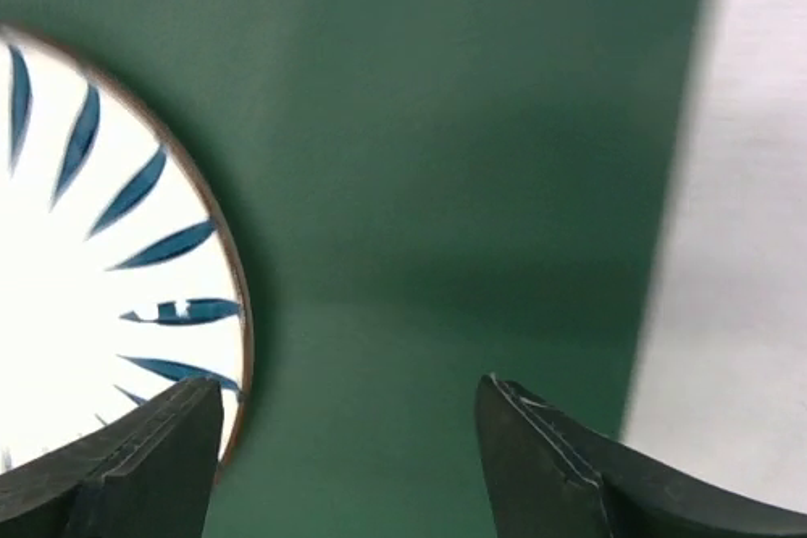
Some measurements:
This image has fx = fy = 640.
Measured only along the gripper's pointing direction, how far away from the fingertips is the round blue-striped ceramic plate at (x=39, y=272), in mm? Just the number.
73
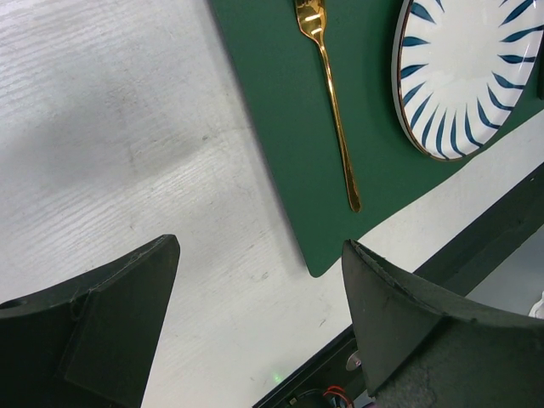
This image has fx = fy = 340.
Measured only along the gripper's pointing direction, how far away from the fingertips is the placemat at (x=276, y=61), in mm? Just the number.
134
